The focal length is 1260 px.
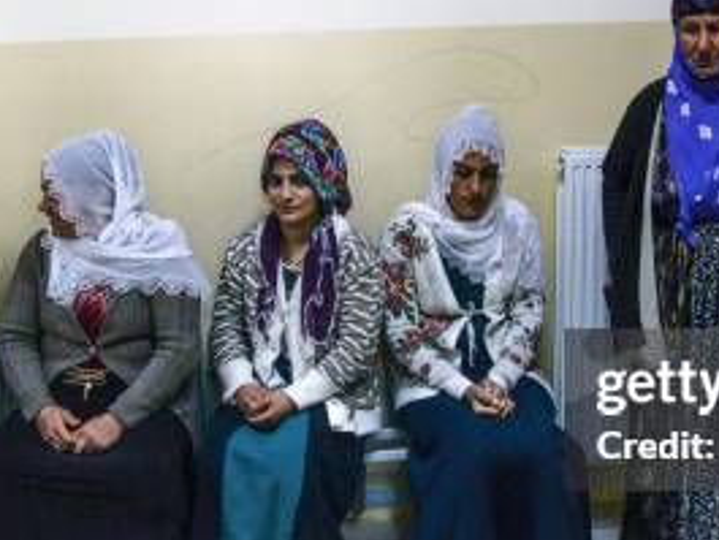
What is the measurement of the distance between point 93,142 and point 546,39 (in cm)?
120

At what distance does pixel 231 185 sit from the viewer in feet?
11.0

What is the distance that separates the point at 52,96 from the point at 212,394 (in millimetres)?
882

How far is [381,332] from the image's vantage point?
125 inches

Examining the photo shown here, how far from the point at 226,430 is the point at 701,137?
4.37 ft

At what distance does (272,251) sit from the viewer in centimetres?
317

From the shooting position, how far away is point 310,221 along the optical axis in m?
3.18

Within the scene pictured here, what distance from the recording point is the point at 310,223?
3.19 m

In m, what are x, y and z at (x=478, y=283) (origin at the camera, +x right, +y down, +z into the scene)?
(0.30, 0.03, 3.17)

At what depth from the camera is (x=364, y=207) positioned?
339cm

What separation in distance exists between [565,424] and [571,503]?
454 millimetres

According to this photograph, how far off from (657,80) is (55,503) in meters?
1.82

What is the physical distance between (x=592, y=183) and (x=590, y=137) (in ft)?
0.46

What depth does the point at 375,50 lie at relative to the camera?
130 inches

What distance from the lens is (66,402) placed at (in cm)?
310

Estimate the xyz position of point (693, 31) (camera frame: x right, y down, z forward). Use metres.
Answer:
(0.81, -0.58, 3.00)

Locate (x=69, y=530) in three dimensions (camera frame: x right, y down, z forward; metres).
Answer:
(-0.65, 0.58, 2.89)

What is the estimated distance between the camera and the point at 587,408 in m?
3.36
